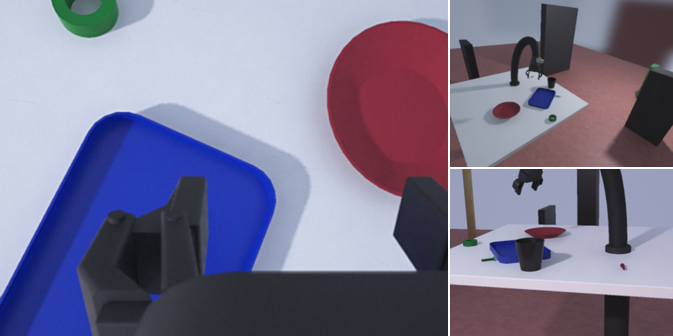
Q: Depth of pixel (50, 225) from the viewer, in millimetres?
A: 305
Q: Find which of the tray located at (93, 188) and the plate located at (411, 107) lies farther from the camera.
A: plate
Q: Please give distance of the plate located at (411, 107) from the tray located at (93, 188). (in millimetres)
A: 317
